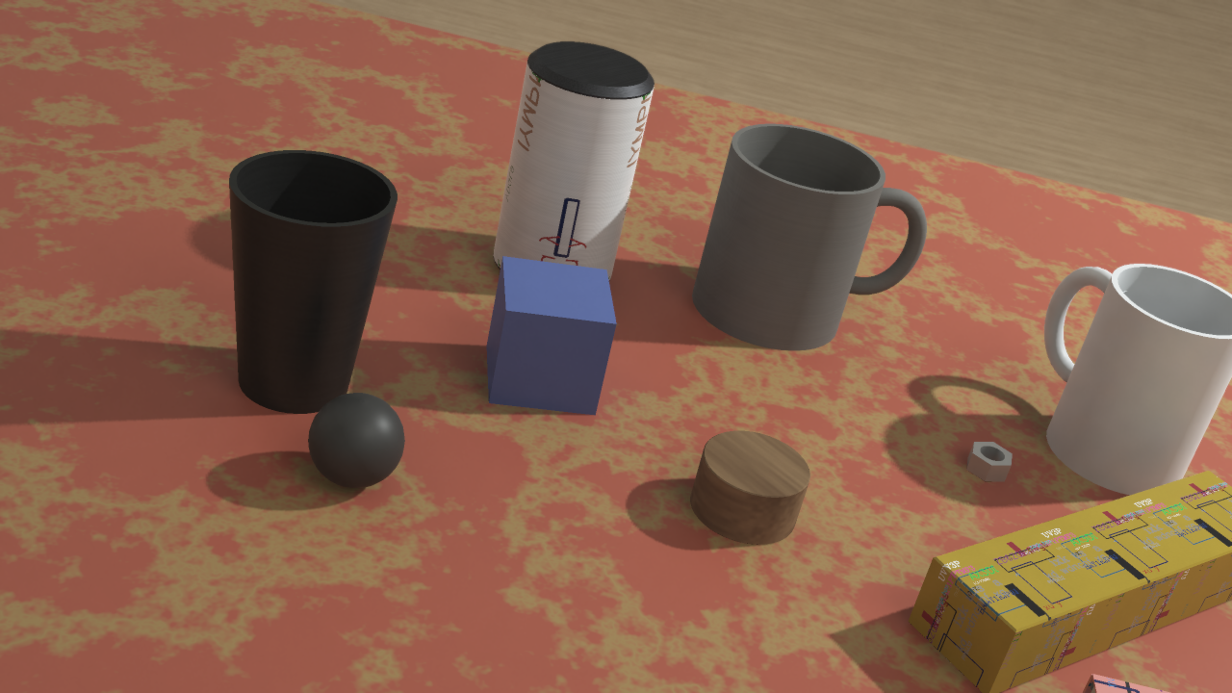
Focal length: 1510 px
In this photo, does the ball seen at (356,440) lie less than 100 centimeters from the point the shot was taken from? (Y/N)
Answer:
Y
Depth reading at the cylinder seen at (750,487)? (in centimetres) Leave out the unit.
Answer:
64.7
What's the distance to the point at (989,333) from the camera position? (in centimetres) Leave out the unit.
Answer:
87.3
Tell me how far into the scene the point at (400,432) sits, measured from the camera. (in centimetres) Leave out the unit.
Answer:
62.7
What depth would a depth sensor at the camera report for the nut seen at (988,461)? (in centimetres) Leave out the unit.
Answer:
73.5
In this picture, how far from the camera is the mug seen at (795,237)? (in centimetres) Leave out the unit.
Answer:
77.3
